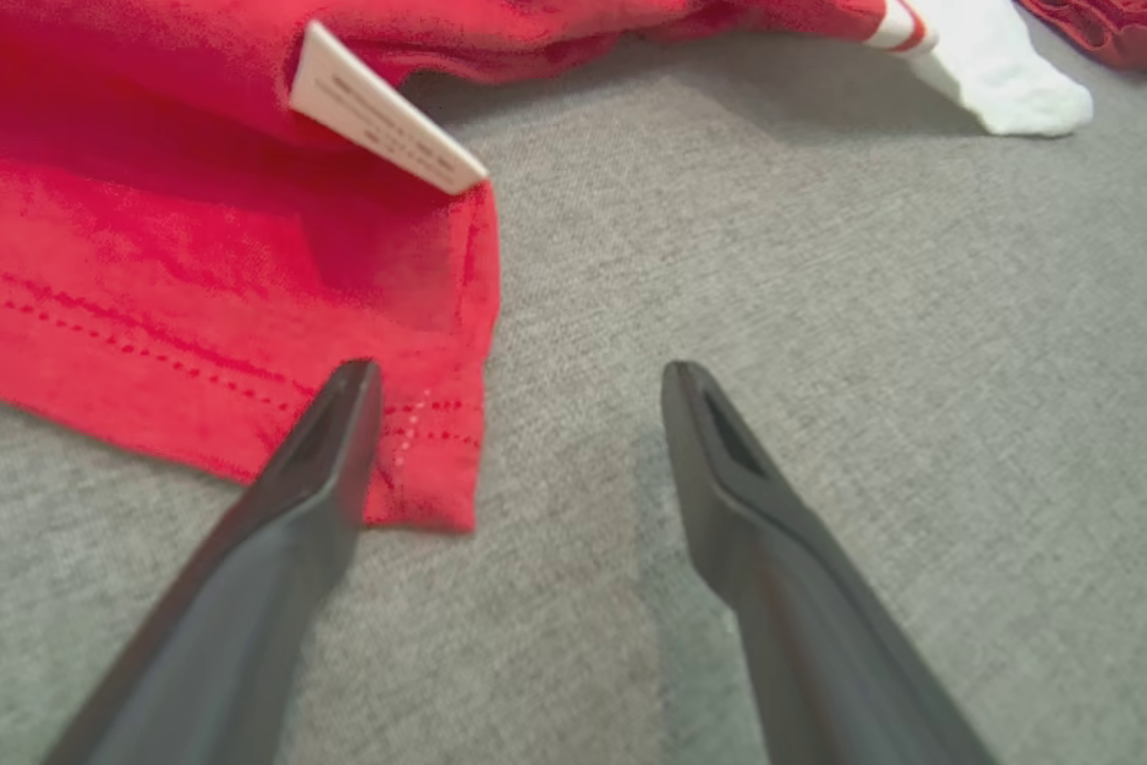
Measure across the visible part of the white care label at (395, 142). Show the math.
Actual span ~ 2.9 cm
Edges: (300, 59), (455, 194)
Span in the image = sqrt((455 - 300)**2 + (194 - 59)**2) = 206 px
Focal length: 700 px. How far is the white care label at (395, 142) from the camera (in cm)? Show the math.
Depth = focal length * actual span / span in the image = 700 * 2.9 / 206 = 9.9 cm
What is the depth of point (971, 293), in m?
0.16
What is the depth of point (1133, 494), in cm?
13.7
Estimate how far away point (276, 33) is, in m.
0.09
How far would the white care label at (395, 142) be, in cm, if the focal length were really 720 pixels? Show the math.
Depth = focal length * actual span / span in the image = 720 * 2.9 / 206 = 10.1 cm
